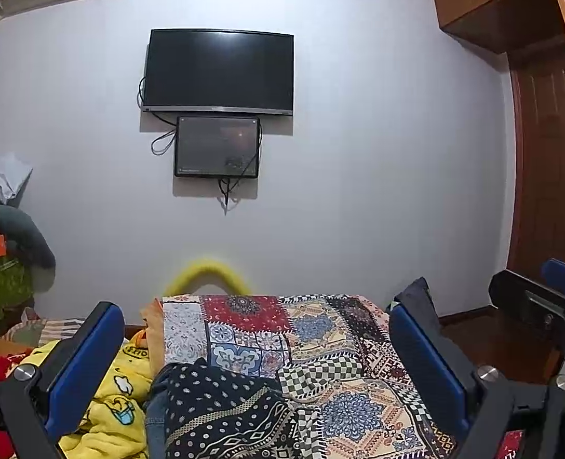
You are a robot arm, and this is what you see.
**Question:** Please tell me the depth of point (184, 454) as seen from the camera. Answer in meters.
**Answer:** 0.334 meters

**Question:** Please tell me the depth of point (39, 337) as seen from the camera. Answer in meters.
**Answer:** 0.751 meters

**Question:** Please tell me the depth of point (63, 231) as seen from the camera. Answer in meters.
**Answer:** 1.301 meters

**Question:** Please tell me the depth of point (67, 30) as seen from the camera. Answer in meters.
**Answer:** 1.116 meters

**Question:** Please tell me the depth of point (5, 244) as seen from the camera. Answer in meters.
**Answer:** 0.981 meters

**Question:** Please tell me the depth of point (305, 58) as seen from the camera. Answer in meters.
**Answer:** 1.449 meters

